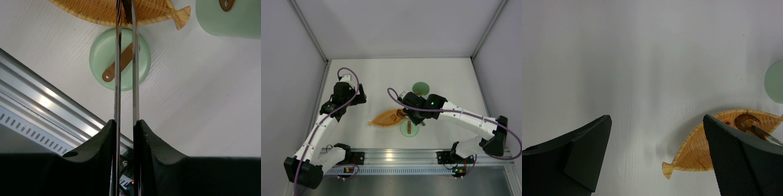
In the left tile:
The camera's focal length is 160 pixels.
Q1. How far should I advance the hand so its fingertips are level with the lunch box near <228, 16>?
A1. Around 12.3 cm.

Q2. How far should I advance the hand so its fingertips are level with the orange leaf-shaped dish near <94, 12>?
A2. Around 16.9 cm.

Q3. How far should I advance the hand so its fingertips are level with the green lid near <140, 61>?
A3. Around 14.1 cm.

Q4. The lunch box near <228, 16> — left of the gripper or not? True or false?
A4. False.

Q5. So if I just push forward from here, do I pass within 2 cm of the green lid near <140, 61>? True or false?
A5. False.

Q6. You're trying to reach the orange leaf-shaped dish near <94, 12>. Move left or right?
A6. Left.

